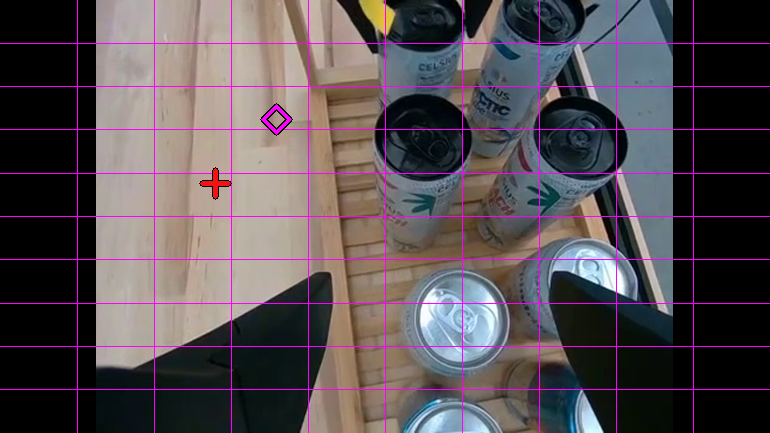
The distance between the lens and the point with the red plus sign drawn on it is 38.6 centimetres.
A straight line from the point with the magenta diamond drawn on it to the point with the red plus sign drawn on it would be 8.8 centimetres long.
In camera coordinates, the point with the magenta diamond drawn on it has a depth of 40.8 centimetres.
